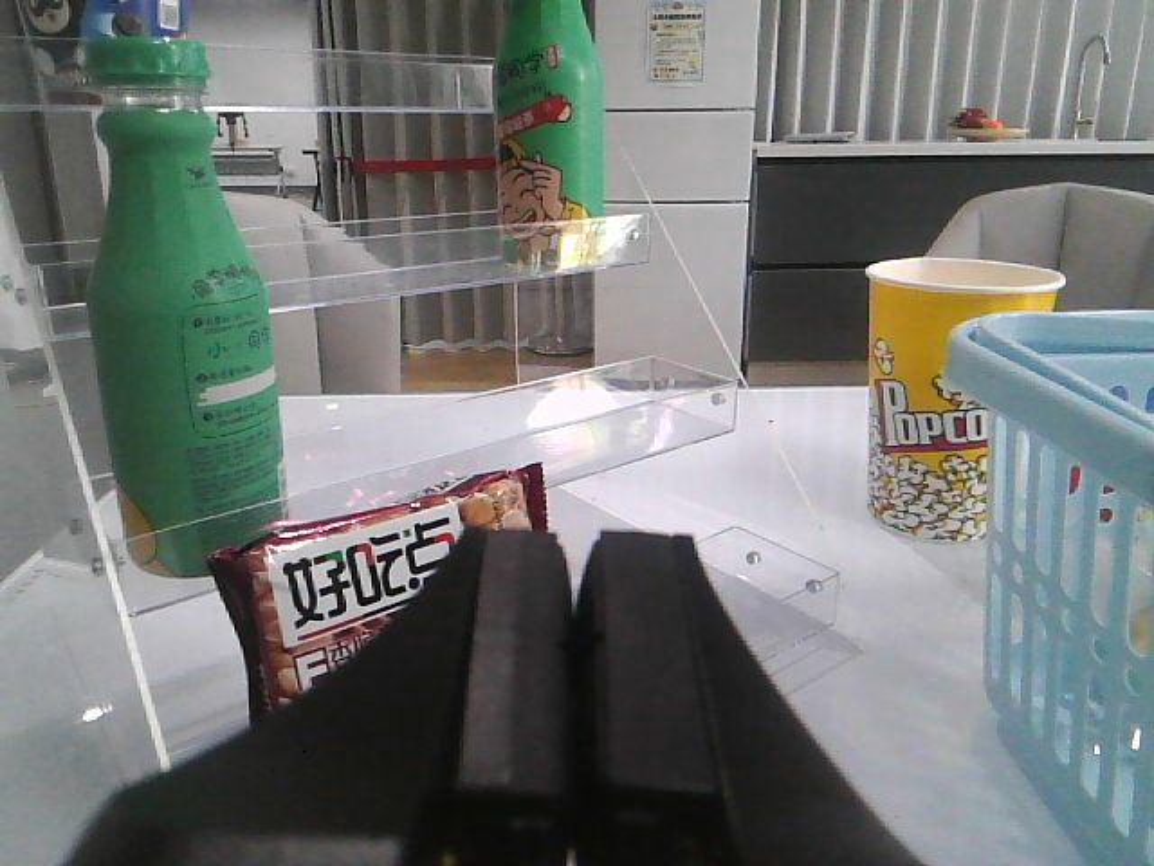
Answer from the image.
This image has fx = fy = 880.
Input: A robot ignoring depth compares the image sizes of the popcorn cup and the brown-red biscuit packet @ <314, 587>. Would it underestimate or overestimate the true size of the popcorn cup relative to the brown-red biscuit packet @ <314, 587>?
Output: underestimate
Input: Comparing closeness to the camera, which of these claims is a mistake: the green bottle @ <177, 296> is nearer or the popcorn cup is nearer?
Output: the popcorn cup is nearer
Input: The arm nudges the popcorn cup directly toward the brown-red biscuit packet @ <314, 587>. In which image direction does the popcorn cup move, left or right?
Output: left
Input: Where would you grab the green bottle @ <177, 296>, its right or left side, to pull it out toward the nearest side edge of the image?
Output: left
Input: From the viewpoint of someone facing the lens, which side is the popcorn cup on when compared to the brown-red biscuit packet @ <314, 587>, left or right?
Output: left
